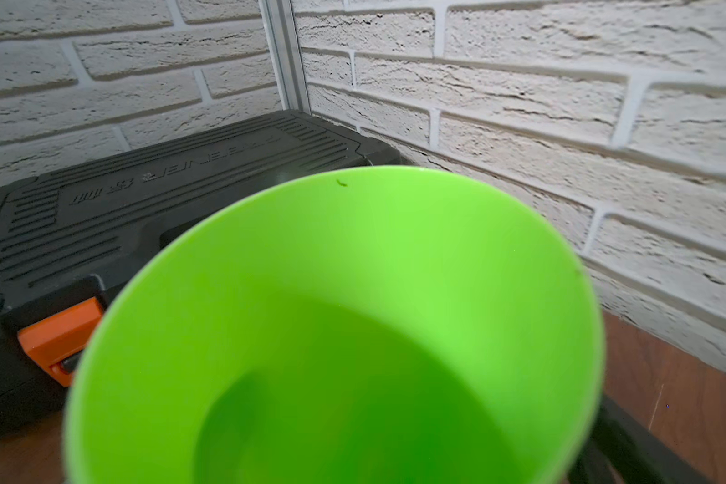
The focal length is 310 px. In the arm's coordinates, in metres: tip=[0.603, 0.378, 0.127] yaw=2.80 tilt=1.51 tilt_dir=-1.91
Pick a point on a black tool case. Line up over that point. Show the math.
Black tool case: at (72, 226)
Spot straight below the gripper: (409, 454)
Offset right in the picture ≈ -0.279 m
Offset up in the picture ≈ 0.155 m
Picture right, in the arm's axes = (cos(yaw), sin(yaw)) = (cos(2.80), sin(2.80)) = (-0.942, 0.335)
Picture up, in the arm's axes = (-sin(yaw), cos(yaw)) = (-0.335, -0.942)
Move = offset right × picture right + offset up × picture up = -0.279 × (-0.942, 0.335) + 0.155 × (-0.335, -0.942) = (0.211, -0.239) m
Goal = tip + move = (0.603, 0.378) + (0.211, -0.239) = (0.814, 0.139) m
Distance to move = √(0.211² + (-0.239)²) = 0.319 m
Already lined up (within 0.02 m)? 0.319 ≥ 0.02, so no
